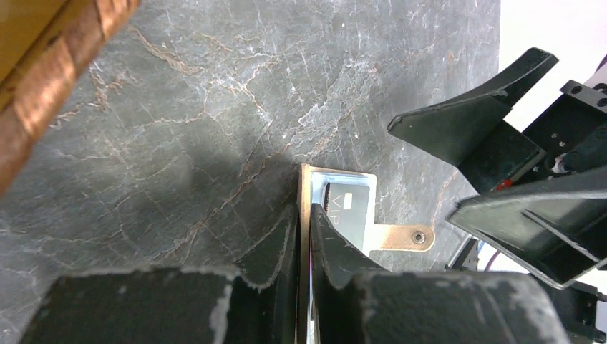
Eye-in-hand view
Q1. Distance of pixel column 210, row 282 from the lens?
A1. roughly 3.3 centimetres

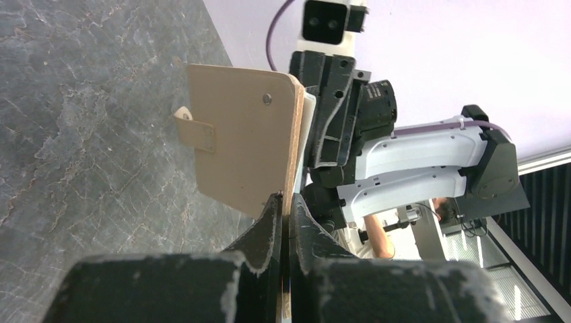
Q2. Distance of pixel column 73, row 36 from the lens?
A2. roughly 24.6 centimetres

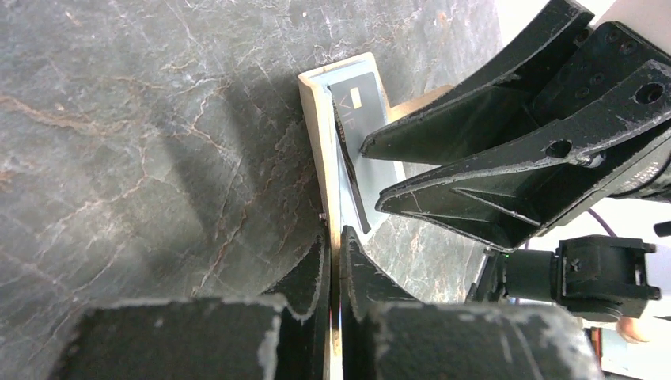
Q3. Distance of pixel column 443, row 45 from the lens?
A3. roughly 33.6 centimetres

